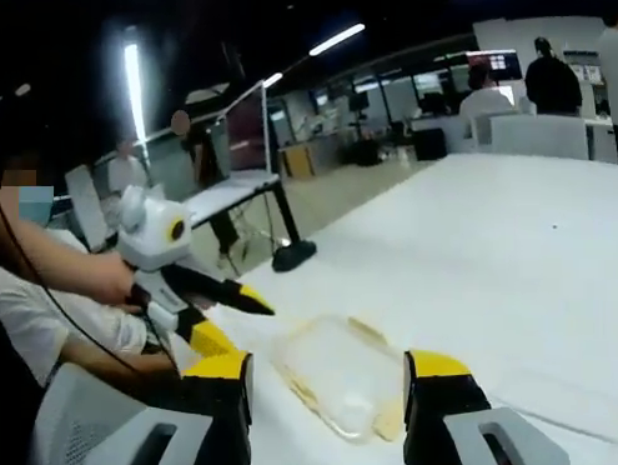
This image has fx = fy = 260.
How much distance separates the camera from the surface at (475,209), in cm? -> The depth is 50.8 cm.
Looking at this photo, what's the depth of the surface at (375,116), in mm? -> Approximately 4321 mm.
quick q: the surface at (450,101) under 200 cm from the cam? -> No.
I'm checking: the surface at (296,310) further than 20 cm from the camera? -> Yes.
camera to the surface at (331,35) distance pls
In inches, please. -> Depth: 148.0 in.
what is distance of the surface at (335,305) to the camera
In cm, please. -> The depth is 37.7 cm.
